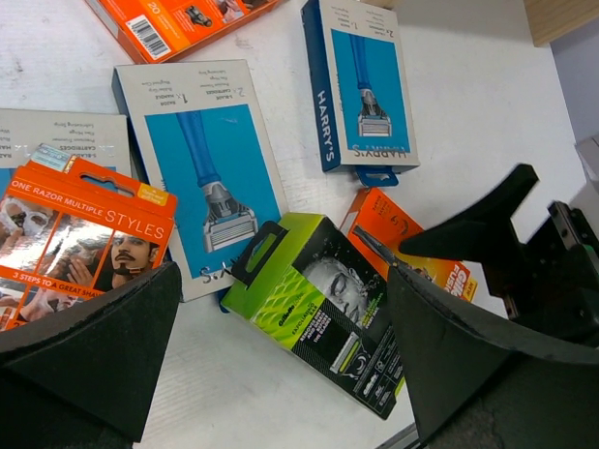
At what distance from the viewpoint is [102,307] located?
0.10 metres

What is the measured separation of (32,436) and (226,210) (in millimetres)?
252

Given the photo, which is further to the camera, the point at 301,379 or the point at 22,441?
the point at 301,379

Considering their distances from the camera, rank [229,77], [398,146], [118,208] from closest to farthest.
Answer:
[118,208] → [229,77] → [398,146]

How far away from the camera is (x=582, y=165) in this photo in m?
0.69

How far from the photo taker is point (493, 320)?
3.50 inches

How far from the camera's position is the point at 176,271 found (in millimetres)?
148

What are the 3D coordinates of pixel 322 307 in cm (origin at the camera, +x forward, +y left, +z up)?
(29.2, -1.8, -6.3)

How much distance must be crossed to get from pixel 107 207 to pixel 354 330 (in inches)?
8.17

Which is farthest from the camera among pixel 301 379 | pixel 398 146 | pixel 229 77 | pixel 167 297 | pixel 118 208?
pixel 398 146

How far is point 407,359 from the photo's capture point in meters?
0.12

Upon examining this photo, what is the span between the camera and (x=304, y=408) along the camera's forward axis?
14.20 inches

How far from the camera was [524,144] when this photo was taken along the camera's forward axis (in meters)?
0.61

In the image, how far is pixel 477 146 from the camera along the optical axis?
0.55 metres

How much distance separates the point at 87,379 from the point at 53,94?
0.29 meters

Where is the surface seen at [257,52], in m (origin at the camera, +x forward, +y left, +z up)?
(0.387, 0.043, 0.175)

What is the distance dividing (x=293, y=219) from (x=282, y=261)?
0.150 ft

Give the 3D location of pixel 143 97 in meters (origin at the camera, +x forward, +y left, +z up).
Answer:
(0.294, 0.121, 0.099)

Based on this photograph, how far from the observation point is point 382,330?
0.33 m

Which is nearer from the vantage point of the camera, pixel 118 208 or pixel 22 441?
pixel 22 441

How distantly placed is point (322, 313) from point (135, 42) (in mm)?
263

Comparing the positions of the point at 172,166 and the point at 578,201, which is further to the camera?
the point at 172,166

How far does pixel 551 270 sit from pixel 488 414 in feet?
0.72
